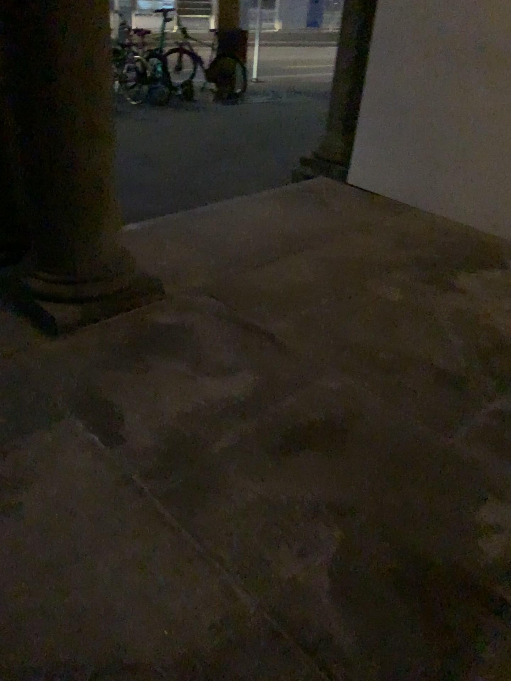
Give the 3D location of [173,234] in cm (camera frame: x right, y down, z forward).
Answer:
(-52, -63, 360)

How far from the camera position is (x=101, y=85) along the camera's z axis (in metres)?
2.27

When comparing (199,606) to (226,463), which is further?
(226,463)

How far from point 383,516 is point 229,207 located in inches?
110

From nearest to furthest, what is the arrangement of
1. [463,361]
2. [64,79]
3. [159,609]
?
1. [159,609]
2. [64,79]
3. [463,361]

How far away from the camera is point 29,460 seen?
1.87 meters

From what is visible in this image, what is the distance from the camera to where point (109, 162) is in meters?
2.44

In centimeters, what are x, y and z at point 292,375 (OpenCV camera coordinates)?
(16, 18, 240)

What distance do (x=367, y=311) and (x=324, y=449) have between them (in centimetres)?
107

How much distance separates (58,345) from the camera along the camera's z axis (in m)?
2.44

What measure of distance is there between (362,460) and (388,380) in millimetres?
513

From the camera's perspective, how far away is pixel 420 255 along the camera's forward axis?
11.7ft

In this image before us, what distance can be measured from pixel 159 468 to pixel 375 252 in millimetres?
2206

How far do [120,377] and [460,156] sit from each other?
9.50 feet

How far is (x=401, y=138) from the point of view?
4.17 m

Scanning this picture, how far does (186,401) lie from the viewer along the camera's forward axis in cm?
219

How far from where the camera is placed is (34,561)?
1.57 meters

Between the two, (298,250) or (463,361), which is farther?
(298,250)

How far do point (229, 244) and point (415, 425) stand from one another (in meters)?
1.78

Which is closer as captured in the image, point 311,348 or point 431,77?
point 311,348

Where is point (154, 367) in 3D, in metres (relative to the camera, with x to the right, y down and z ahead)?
(-0.42, 0.14, 2.37)

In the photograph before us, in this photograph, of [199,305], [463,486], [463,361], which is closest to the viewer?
[463,486]

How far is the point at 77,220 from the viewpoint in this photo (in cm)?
245
